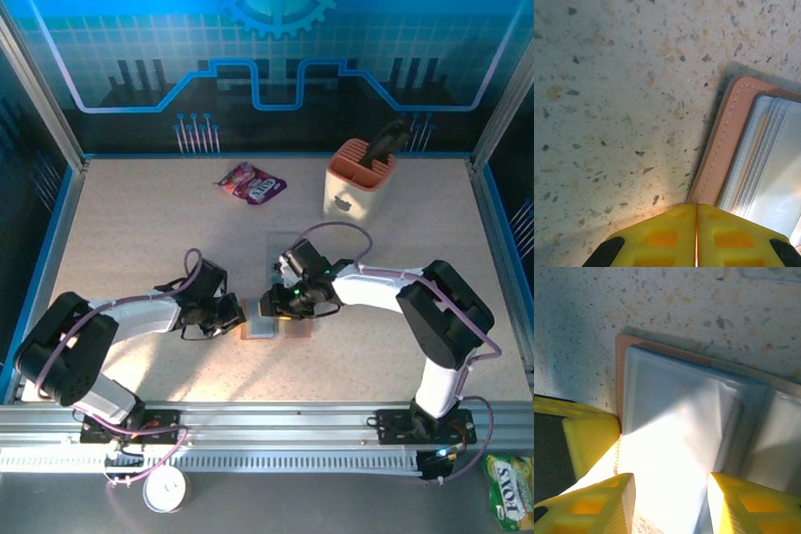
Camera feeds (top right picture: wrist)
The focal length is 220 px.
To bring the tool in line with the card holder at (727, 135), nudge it right.
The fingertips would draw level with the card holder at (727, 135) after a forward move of 0.7 centimetres.
